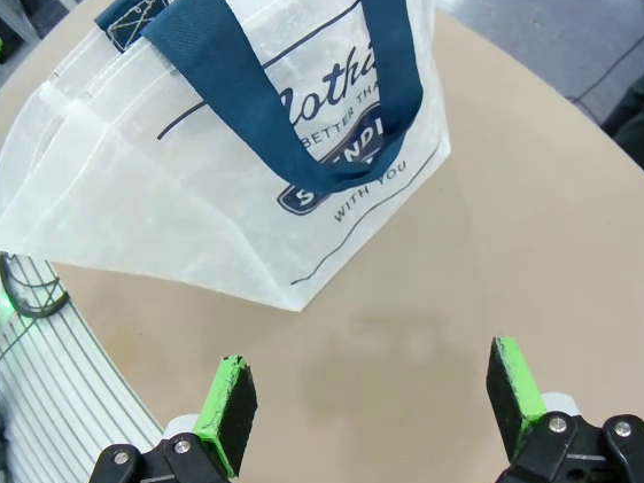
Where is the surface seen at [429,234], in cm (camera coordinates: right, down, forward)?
(10.9, -0.8, 41.0)

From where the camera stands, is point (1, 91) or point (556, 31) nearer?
point (1, 91)

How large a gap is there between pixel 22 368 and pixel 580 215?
89.5 centimetres

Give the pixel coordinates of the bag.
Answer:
(224, 149)

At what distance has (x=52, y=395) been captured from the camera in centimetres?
57.3

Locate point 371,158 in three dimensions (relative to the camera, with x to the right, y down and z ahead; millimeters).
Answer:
(35, -58, 286)

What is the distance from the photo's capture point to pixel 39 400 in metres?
0.573

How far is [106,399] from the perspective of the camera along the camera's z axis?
562 mm

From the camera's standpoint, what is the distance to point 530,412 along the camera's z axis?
0.085 meters

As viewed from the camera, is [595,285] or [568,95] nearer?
[595,285]

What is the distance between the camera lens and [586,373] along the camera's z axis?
0.354m

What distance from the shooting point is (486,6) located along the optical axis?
1361 millimetres

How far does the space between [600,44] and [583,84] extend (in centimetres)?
27.7

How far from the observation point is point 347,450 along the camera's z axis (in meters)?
0.369

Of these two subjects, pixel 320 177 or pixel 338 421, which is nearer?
pixel 320 177

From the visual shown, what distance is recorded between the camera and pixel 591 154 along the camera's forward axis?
409mm

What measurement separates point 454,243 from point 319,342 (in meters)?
0.167

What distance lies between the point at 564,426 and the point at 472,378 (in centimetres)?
32.2
